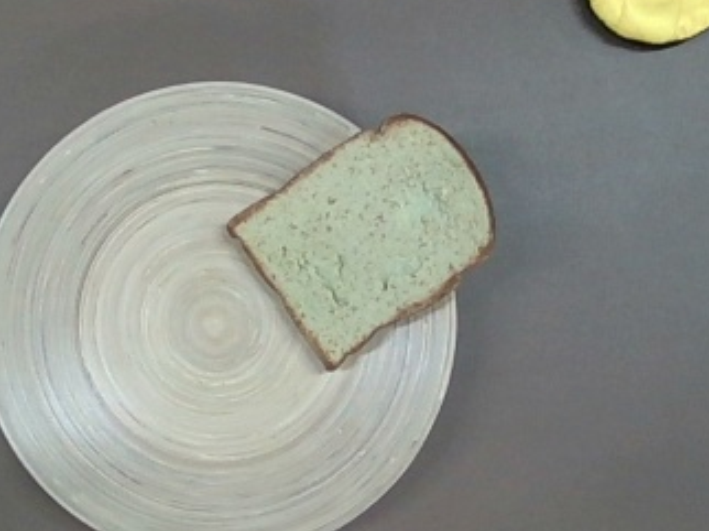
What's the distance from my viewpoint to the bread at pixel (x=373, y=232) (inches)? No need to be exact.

20 in.

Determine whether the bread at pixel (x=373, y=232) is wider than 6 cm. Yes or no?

Yes.

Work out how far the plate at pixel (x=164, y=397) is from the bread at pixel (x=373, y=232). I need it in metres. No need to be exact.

0.17 m.

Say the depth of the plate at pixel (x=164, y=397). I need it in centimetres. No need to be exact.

57 cm.

